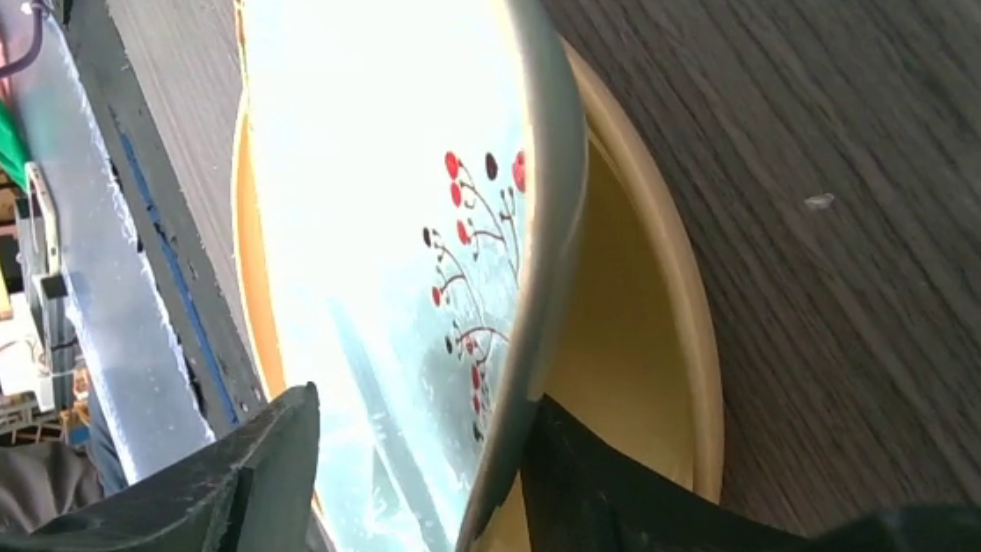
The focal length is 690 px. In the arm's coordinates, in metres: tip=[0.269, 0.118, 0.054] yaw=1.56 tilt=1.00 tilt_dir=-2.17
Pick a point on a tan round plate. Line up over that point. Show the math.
Tan round plate: pixel (637, 373)
Where the gripper would land: (558, 353)
Gap right in the image: about 0.030 m
Gap up in the image: about 0.008 m, after correcting for the viewing angle (in raw pixels, the point is below the landing spot)
Image right, in the arm's axes = (cos(yaw), sin(yaw)) = (cos(1.56), sin(1.56)) = (0.011, 1.000)
Image up, in the arm's axes = (-sin(yaw), cos(yaw)) = (-1.000, 0.011)
Move = gap right * image right + gap up * image up = 0.030 * (0.011, 1.000) + 0.008 * (-1.000, 0.011) = (-0.008, 0.030) m
New position = tip + move = (0.269, 0.118) + (-0.008, 0.030) = (0.261, 0.148) m
Distance to move = sqrt((-0.008)^2 + 0.030^2) = 0.031 m
Lined up to begin with (within 0.02 m)? 0.031 >= 0.02, so no
